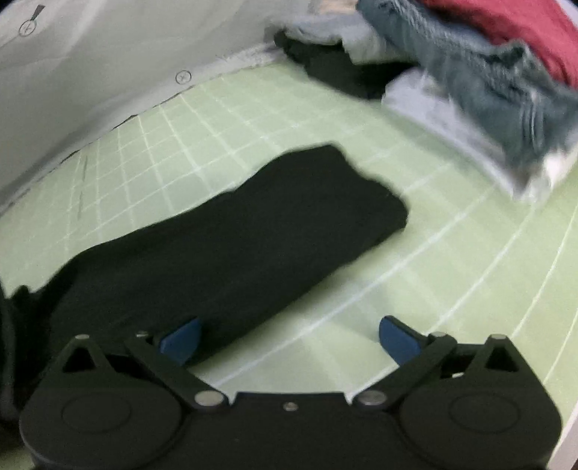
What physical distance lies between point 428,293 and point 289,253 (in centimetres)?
9.4

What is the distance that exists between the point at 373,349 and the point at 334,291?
0.143ft

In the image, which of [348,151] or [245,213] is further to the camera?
[348,151]

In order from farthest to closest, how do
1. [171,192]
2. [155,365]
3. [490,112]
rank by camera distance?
[171,192], [490,112], [155,365]

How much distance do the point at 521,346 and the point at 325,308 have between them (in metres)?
0.14

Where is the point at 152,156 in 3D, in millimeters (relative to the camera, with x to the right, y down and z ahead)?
(-156, -92, 286)

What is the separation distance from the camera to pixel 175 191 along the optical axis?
9.45 inches

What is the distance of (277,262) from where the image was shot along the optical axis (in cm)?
17.2

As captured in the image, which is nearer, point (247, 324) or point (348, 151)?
point (247, 324)

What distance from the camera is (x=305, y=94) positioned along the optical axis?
13.39 inches

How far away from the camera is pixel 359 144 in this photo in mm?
259

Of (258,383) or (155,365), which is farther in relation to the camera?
(258,383)

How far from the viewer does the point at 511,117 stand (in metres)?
0.14

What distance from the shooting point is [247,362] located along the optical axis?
0.475 ft

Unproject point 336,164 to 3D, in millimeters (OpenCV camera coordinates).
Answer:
(37, -56, 214)

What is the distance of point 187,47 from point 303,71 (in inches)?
7.95

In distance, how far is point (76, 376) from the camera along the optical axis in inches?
1.95

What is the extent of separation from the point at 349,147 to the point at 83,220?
0.28 meters

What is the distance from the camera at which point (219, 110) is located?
1.093 feet

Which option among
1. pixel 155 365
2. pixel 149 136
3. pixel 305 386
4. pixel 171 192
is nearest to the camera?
pixel 155 365

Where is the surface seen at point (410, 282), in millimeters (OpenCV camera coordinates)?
(78, 30, 166)

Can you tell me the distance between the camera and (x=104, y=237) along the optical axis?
21.6 cm

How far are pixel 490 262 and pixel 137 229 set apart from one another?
27.4cm
